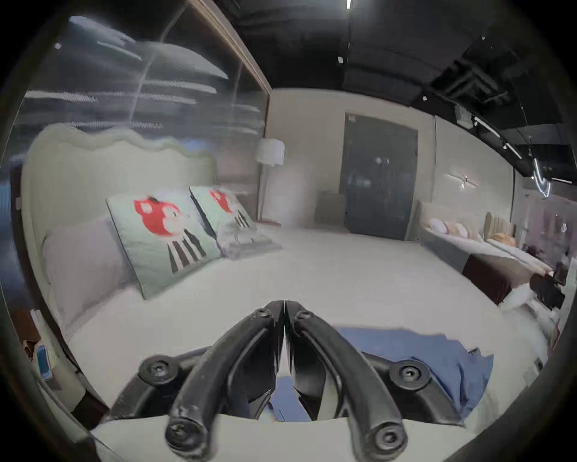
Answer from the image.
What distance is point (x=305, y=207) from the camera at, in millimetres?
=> about 2917 millimetres
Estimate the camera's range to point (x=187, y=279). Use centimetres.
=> about 53.4 centimetres
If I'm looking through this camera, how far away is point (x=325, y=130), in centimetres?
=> about 255.7 centimetres
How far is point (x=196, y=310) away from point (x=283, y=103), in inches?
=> about 130.9 inches
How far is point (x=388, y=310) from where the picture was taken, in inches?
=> about 18.5 inches
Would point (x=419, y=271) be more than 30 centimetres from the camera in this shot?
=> yes
